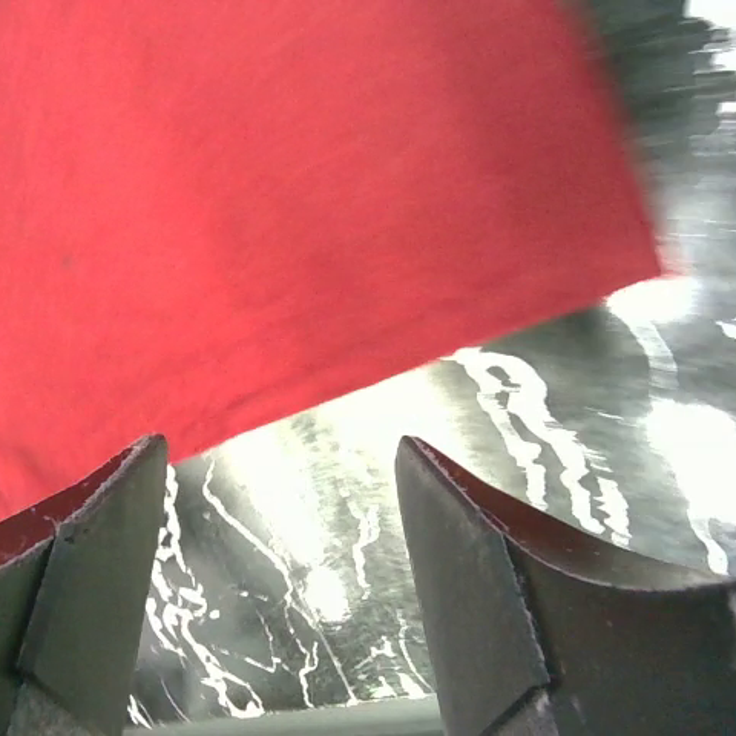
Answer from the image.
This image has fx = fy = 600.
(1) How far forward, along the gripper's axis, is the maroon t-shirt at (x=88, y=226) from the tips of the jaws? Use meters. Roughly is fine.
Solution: 0.16 m
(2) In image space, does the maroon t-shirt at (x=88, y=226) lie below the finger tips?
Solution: no
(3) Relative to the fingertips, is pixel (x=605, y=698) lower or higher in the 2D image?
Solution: lower
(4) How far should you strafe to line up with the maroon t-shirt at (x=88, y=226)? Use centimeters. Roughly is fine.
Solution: 9 cm to the left
